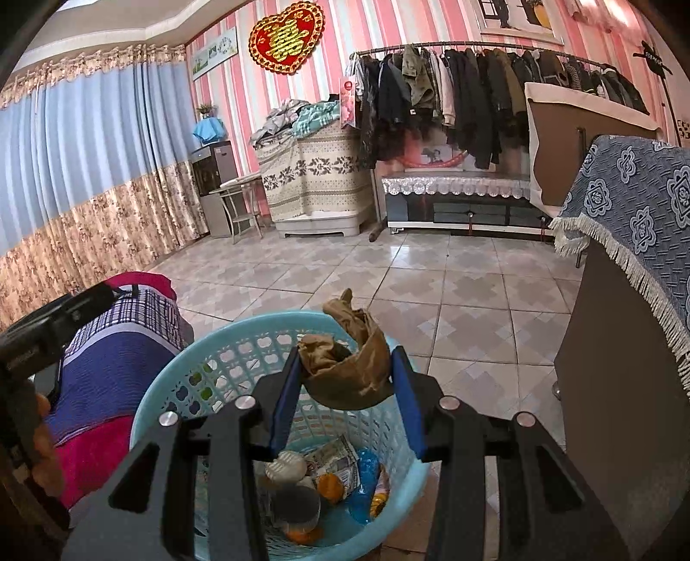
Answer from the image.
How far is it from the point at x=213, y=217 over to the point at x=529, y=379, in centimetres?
They're about 297.4cm apart.
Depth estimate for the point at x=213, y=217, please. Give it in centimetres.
Its depth is about 257.7cm.
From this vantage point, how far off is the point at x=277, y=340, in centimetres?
28.7cm.
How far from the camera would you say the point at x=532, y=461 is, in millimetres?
Depth: 44mm.
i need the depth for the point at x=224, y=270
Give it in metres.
The point at x=224, y=270 sits about 1.787m away.
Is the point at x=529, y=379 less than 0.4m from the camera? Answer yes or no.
no
